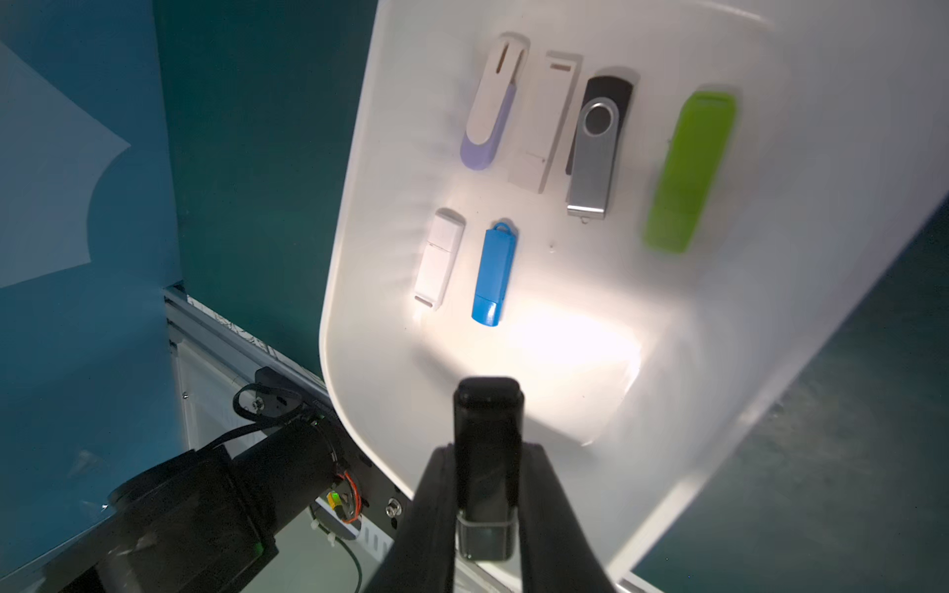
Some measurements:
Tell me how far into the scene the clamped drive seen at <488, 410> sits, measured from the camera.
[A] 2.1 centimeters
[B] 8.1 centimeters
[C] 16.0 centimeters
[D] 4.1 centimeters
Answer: B
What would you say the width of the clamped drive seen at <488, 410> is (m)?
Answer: 0.016 meters
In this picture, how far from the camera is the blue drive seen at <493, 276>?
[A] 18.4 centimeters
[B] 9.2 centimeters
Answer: A
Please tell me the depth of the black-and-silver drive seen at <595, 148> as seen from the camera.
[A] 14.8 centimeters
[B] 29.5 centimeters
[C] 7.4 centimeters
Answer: A
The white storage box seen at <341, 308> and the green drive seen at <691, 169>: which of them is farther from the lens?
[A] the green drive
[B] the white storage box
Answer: B
